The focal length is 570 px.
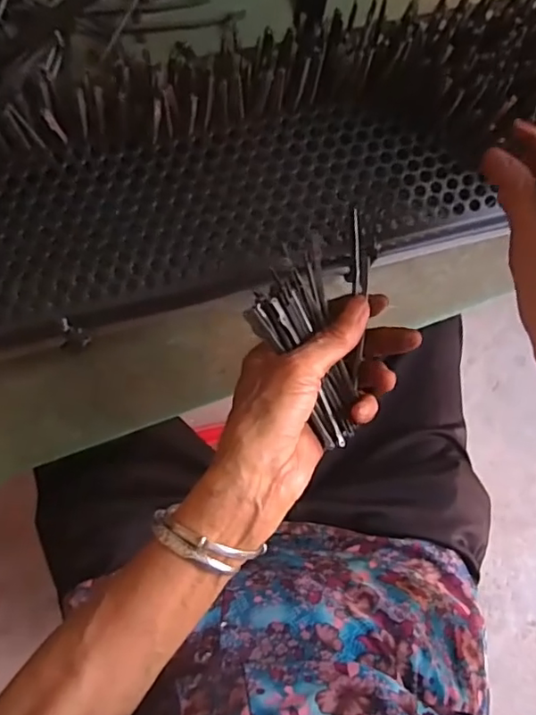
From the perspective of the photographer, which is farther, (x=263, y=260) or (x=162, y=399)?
(x=162, y=399)

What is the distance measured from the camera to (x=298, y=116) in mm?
398

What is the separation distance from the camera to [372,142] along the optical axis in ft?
1.294

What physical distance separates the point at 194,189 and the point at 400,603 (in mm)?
328

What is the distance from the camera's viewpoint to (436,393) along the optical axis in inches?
24.06

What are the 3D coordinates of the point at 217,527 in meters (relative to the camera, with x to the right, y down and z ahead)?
(-0.026, 0.093, 0.298)

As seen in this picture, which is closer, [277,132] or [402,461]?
[277,132]

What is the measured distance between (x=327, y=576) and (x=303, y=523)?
0.081m

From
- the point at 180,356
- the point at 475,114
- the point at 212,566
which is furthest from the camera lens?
the point at 180,356

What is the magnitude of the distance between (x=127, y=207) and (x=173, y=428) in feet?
0.655

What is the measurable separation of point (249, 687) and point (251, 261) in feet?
0.860

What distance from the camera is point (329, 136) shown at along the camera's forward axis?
0.394m

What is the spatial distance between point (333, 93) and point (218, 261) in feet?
0.434

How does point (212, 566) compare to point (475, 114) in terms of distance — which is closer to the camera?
point (212, 566)

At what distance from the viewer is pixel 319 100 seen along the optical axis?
393 mm

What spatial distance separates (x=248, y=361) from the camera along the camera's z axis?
34.9 centimetres

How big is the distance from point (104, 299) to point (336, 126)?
0.189 metres

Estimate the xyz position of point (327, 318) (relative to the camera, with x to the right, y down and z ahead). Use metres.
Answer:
(0.038, -0.021, 0.350)

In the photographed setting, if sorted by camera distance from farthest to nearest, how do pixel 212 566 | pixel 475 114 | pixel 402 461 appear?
pixel 402 461
pixel 475 114
pixel 212 566

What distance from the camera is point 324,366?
32.3 cm

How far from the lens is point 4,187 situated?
37.7 cm

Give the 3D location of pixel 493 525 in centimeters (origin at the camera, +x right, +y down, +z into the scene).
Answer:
(44.3, 33.1, 104.5)

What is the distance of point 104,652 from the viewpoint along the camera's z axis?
0.966 feet
